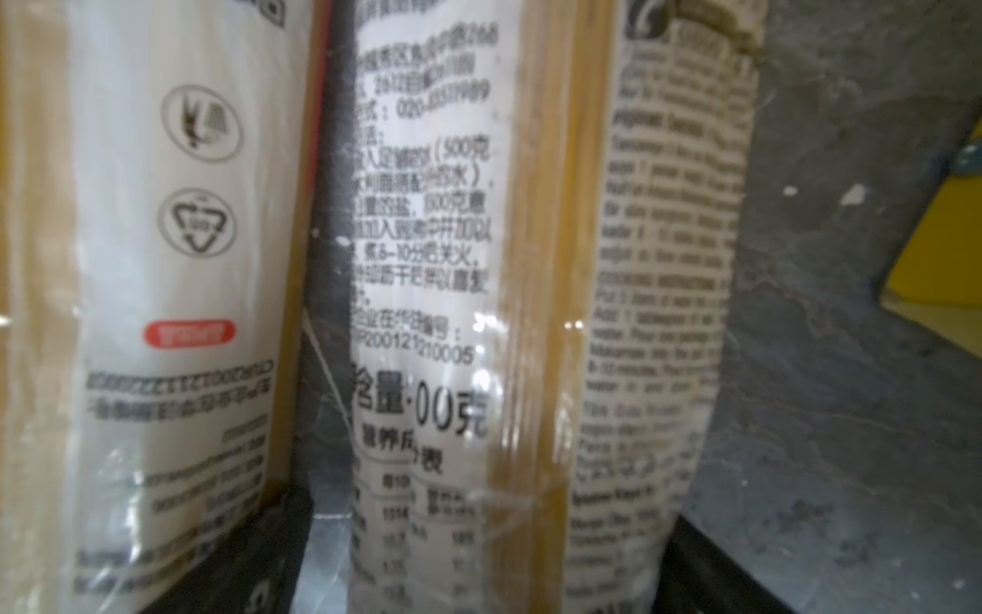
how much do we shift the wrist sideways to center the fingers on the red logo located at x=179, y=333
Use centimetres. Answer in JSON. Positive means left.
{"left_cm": 5}

